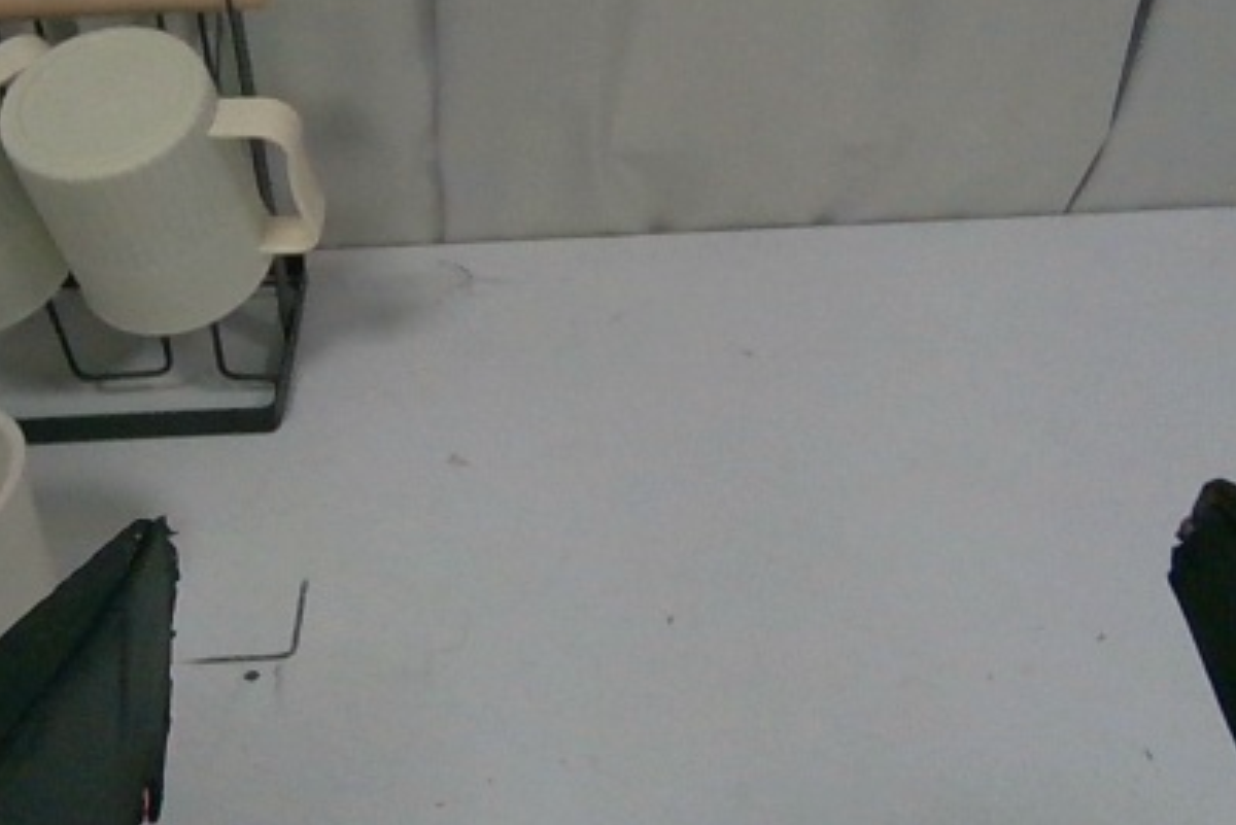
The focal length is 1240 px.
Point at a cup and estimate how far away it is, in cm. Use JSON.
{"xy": [125, 134], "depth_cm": 41.8}
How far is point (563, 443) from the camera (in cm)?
50.5
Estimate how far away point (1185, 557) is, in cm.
10.1
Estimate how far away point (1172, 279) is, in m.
0.59
